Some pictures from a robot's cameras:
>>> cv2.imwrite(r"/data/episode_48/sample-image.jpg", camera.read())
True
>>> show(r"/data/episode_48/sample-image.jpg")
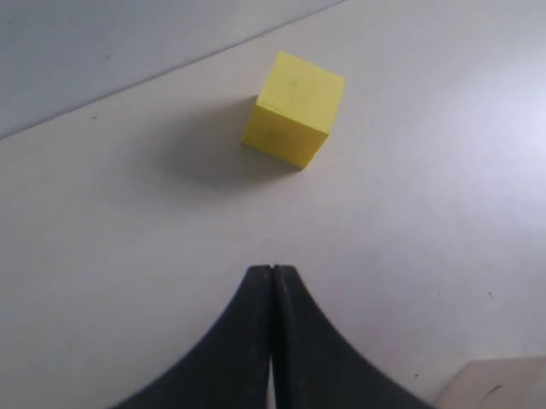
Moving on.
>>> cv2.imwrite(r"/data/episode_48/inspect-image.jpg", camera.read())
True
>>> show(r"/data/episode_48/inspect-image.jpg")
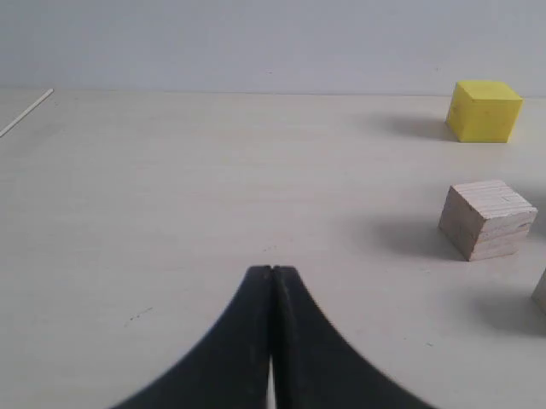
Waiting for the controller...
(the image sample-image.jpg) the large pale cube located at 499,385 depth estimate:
0.27 meters.
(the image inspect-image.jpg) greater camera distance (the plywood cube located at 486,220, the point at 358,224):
The point at 358,224.
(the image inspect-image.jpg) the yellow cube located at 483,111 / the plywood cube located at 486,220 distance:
0.22 meters.
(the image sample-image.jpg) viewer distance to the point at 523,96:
0.48 meters.
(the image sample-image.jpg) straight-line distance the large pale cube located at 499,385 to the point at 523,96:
0.34 meters.
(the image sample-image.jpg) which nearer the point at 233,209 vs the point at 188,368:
The point at 188,368.
